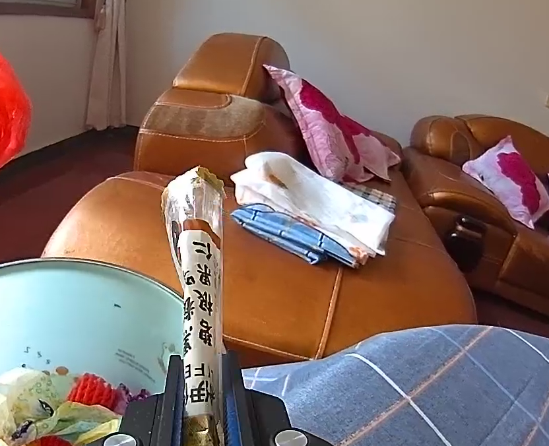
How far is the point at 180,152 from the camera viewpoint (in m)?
1.137

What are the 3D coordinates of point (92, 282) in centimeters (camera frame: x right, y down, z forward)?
(-14.5, 4.7, 30.3)

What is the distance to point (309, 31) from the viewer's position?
92.10 inches

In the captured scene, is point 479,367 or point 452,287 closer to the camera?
point 479,367

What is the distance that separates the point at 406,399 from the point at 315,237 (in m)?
0.637

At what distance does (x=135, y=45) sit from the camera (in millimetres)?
2417

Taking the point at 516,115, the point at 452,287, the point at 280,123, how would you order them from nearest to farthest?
the point at 452,287 < the point at 280,123 < the point at 516,115

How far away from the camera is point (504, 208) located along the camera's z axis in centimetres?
172.4

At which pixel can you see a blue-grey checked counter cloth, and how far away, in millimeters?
(434, 425), 217 millimeters

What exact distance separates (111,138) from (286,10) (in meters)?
1.446

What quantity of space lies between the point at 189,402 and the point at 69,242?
2.662 ft

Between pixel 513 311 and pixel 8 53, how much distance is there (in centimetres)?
272.2

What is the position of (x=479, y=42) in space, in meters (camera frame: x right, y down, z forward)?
(1.360, -1.163, 2.204)

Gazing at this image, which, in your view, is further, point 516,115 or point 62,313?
point 516,115

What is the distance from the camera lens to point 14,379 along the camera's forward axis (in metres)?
0.252

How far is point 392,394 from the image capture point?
23.4 cm

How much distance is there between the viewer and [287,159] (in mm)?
1161

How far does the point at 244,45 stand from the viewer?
1.483m
